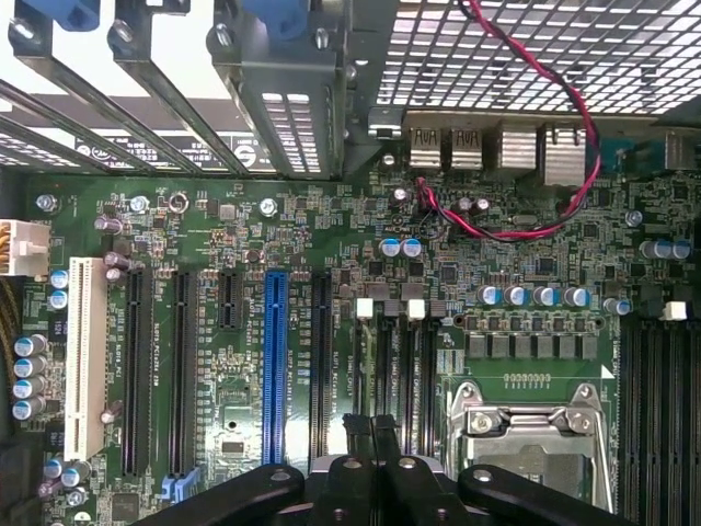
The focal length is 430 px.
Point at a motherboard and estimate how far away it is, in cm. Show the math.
Pixel: (259, 311)
Opposite edges: (43, 350), (620, 333)
Size in the image = sqrt((620 - 43)**2 + (350 - 333)**2) = 577 px
Real size ~ 26.6 cm
Depth = focal length * real size / size in the image = 430 * 26.6 / 577 = 19.8 cm
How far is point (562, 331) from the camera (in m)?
0.20
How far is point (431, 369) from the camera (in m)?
0.20
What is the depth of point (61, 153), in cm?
16.6
